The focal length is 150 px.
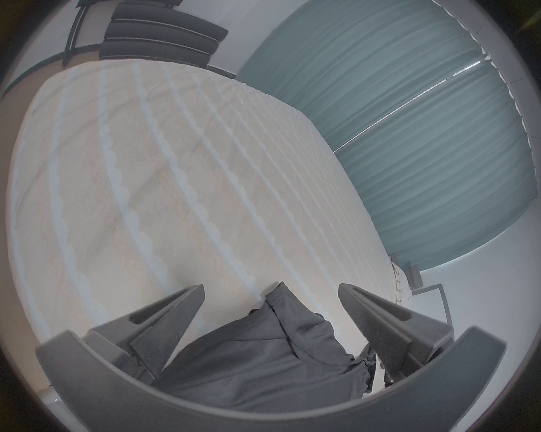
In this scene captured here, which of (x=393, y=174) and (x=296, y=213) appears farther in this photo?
(x=393, y=174)

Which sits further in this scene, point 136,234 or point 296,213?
point 296,213

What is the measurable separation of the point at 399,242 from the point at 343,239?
1451mm

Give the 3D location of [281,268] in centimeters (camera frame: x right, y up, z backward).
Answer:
(1.8, -8.5, -22.8)

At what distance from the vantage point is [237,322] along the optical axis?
0.137 meters

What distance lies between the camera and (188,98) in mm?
234

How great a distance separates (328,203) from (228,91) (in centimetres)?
49.0

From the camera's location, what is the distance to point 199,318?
125mm

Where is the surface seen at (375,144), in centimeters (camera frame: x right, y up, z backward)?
(97.4, 66.3, -109.3)

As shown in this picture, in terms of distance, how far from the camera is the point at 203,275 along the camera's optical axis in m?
0.148

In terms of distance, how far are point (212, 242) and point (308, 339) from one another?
19.0 cm

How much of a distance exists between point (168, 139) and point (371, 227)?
47.40 inches

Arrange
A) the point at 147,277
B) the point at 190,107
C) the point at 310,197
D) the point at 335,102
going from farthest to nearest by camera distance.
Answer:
the point at 335,102 → the point at 310,197 → the point at 190,107 → the point at 147,277

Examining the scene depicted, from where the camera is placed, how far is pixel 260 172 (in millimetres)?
291

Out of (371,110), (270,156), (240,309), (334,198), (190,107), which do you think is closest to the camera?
(240,309)

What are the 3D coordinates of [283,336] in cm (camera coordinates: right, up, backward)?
(1.8, -16.0, -15.9)

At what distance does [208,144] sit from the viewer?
227 mm

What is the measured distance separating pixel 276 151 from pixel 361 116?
4.280 feet

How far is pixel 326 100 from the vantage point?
116.2cm

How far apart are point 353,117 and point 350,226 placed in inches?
47.14

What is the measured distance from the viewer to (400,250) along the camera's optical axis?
4.186 ft

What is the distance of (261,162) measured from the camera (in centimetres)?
30.7

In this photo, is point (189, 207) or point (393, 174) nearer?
point (189, 207)
